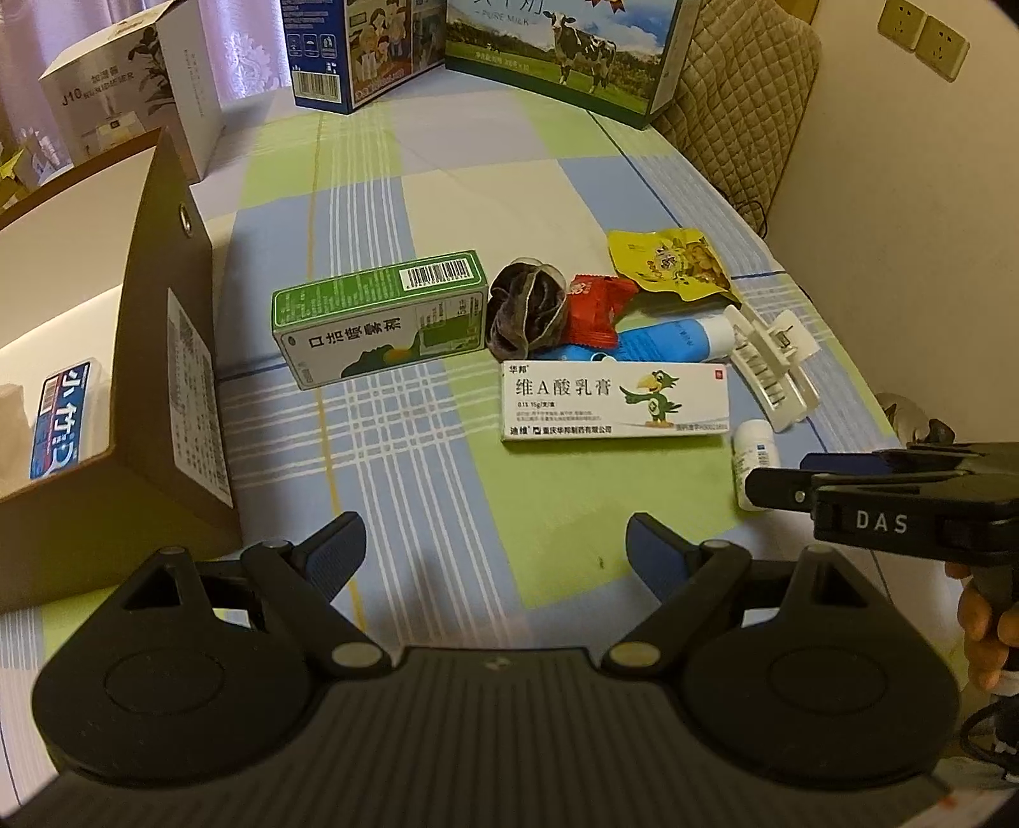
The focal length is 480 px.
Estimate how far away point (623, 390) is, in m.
0.230
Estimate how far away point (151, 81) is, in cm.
24.2
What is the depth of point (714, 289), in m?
0.294
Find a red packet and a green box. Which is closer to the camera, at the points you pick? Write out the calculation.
Red packet: pixel (595, 306), depth ≈ 26.5 cm
Green box: pixel (381, 314), depth ≈ 22.7 cm
Compare the depths: 22.7 < 26.5
Answer: green box
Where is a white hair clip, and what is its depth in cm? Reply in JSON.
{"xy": [773, 363], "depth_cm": 24.9}
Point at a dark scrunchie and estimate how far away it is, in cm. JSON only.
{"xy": [525, 313], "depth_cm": 23.3}
